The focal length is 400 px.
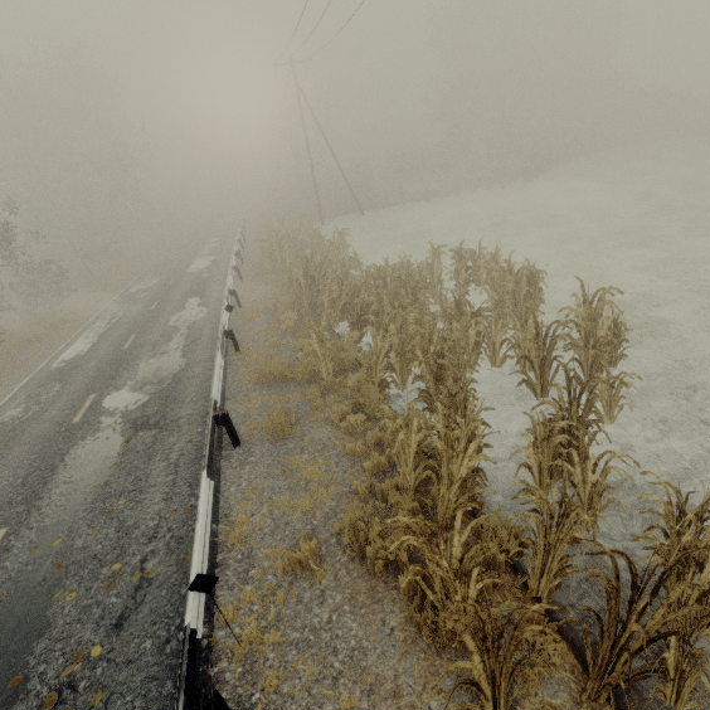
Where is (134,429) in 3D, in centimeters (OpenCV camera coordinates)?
(-522, 175, 953)

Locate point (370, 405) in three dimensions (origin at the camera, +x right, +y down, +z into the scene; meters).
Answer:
(0.32, 1.03, 8.32)

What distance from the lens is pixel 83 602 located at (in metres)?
5.66

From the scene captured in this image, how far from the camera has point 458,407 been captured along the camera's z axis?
667 centimetres

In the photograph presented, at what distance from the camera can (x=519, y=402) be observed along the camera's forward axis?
8.38 m

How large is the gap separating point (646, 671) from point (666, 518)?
1.41 metres

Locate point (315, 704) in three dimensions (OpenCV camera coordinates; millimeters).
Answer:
(-410, 3575, 4261)

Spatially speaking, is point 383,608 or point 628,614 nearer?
point 628,614

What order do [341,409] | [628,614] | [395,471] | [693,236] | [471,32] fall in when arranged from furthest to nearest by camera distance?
[471,32] → [693,236] → [341,409] → [395,471] → [628,614]

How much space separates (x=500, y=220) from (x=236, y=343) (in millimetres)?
17863

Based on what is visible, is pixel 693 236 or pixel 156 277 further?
pixel 156 277

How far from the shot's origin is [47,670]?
194 inches

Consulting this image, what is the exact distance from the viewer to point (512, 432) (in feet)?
25.0

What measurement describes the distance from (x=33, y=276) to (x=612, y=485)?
31093mm

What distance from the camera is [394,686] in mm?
4244

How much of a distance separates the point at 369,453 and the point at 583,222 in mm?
17920

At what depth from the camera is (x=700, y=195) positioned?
18.5 metres

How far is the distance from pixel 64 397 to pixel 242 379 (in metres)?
5.83

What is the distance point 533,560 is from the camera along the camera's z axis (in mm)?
5362

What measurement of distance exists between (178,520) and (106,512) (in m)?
1.52

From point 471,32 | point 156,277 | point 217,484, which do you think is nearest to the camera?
point 217,484

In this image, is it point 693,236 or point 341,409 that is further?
point 693,236
